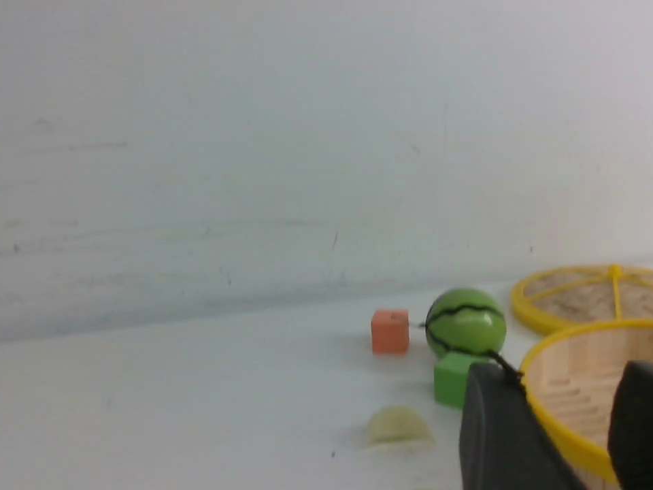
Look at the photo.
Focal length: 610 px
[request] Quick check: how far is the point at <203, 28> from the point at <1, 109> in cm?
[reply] 25.2 cm
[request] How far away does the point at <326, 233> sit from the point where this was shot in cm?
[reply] 82.6 cm
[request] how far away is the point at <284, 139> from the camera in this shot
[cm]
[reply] 77.5 cm
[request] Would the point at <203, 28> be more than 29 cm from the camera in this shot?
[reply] yes
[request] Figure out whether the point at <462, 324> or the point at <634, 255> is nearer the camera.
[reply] the point at <462, 324>
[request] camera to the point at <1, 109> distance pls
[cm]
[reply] 71.5 cm
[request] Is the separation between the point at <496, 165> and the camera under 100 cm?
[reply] yes
